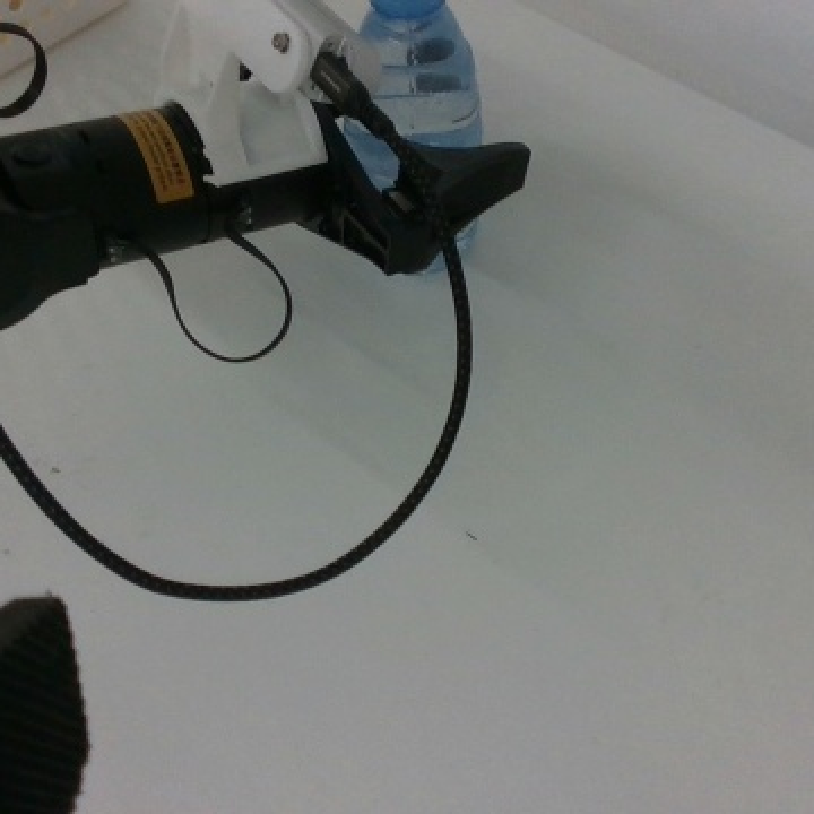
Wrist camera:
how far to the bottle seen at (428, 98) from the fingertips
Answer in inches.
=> 14.8 inches away.
